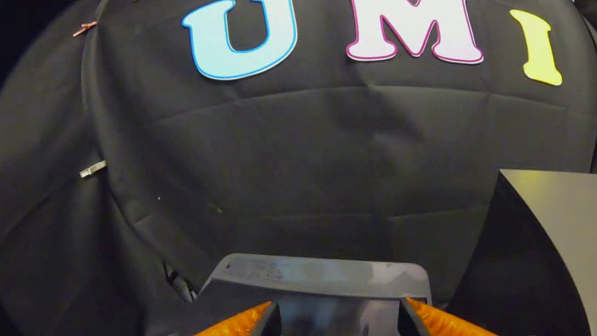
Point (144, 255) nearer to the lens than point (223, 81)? no
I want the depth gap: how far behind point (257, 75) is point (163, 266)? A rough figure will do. 337 mm
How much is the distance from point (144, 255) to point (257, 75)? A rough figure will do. 888 mm
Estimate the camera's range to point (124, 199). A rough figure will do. 743 mm
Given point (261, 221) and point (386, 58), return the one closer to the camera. point (386, 58)
